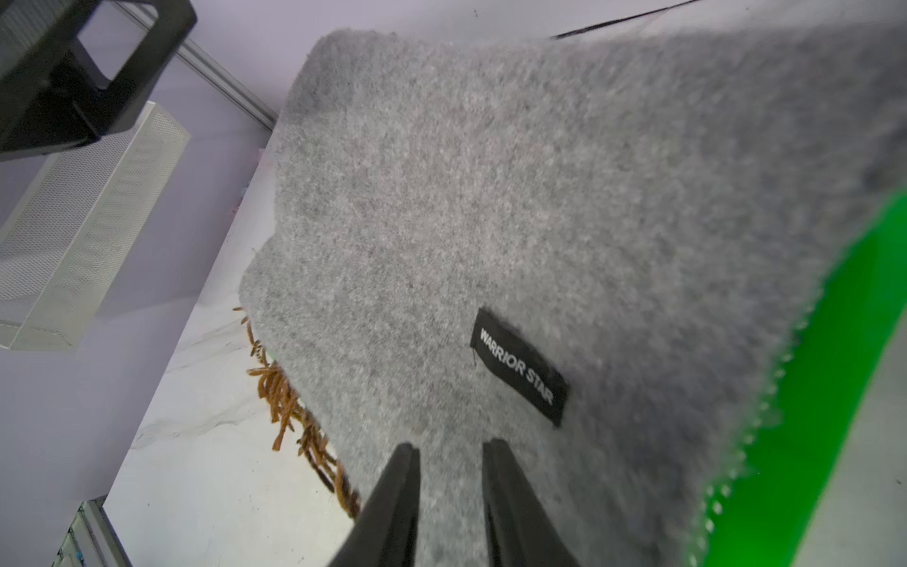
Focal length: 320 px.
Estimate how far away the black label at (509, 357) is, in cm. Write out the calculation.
True size ≈ 4.6 cm
Edge pixels: (473, 327), (564, 403)
Size in the image = √((564 − 473)² + (403 − 327)²) = 119 px
Depth = focal length × true size ÷ size in the image = 320 × 4.6 ÷ 119 = 12.4 cm
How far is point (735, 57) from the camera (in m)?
0.08
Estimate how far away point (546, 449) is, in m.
0.12
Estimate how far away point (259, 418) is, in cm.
40.1
